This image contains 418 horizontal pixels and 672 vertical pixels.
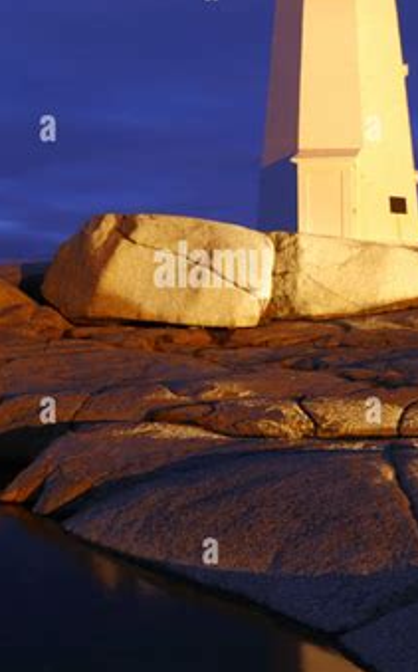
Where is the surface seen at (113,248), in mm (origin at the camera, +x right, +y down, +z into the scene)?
(-1868, -1716, 20264)

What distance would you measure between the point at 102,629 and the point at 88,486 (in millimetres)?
3711

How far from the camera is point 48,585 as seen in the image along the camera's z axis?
9625 millimetres

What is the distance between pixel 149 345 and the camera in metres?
19.0

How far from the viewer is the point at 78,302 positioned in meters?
20.6

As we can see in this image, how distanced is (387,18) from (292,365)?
15.6 meters

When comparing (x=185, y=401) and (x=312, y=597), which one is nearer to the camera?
(x=312, y=597)

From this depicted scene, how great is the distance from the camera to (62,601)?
9172mm

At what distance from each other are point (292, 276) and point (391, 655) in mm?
13786

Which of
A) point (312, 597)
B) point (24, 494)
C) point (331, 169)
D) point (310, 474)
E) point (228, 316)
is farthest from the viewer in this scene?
point (331, 169)

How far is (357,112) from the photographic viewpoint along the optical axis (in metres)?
26.8

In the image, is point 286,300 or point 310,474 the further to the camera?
point 286,300

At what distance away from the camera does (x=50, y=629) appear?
8.52 meters

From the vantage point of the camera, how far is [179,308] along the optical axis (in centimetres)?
2006

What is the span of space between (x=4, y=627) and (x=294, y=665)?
101 inches

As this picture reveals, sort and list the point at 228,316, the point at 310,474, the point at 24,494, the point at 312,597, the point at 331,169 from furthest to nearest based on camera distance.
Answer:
the point at 331,169 → the point at 228,316 → the point at 24,494 → the point at 310,474 → the point at 312,597

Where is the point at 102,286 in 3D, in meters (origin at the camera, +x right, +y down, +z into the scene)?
(-2.08, -0.97, 20.09)

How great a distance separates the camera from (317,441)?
12547 millimetres

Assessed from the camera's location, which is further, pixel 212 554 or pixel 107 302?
pixel 107 302

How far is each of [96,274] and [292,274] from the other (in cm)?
390

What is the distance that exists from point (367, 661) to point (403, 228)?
21049mm

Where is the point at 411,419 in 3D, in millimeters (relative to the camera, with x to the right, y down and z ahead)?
(2578, 1059, 13165)

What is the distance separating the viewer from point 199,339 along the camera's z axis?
63.2 feet
